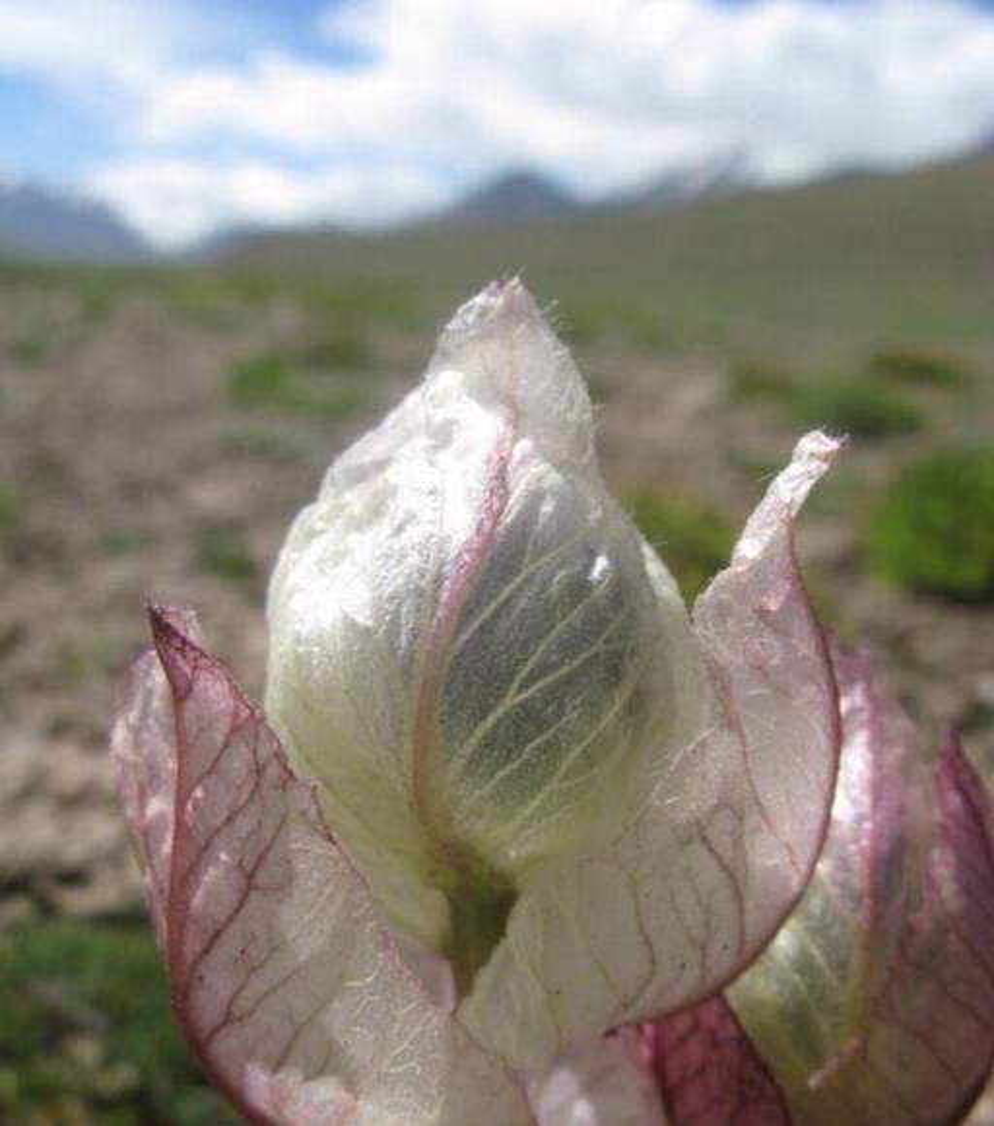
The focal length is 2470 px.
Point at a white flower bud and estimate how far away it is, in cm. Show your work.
Location: (476, 635)
Opposite edges: (464, 973), (494, 286)
Apparent size = √((494 - 464)² + (973 - 286)²) = 688 px
Actual size ≈ 2.5 cm
Depth = focal length × actual size / apparent size = 2470 × 2.5 / 688 = 9.0 cm
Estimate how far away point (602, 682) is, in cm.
8.9
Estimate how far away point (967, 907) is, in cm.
9.2
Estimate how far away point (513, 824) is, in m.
0.090
